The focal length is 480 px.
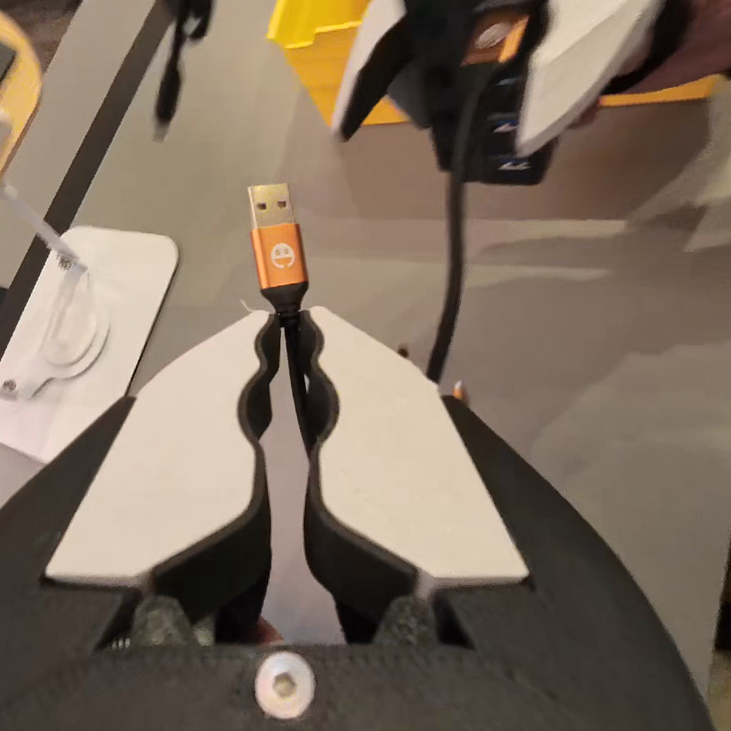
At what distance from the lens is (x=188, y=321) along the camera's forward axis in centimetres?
39.3

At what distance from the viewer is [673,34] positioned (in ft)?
0.566

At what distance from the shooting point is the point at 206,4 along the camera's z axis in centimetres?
15.6

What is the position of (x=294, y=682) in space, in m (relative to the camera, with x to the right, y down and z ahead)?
(-0.008, 0.034, 0.051)

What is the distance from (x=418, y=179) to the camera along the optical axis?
381mm

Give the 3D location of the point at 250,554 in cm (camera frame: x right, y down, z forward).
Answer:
(-1.8, 2.8, 7.0)

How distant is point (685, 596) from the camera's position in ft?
0.902

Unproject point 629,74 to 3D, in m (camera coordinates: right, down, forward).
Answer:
(0.089, -0.103, 0.184)

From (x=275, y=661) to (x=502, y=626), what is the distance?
0.092ft

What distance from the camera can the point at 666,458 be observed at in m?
0.295

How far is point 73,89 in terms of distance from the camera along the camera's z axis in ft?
1.743

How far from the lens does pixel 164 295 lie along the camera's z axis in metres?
0.403

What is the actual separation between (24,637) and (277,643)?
11.35 inches

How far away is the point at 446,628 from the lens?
63 millimetres
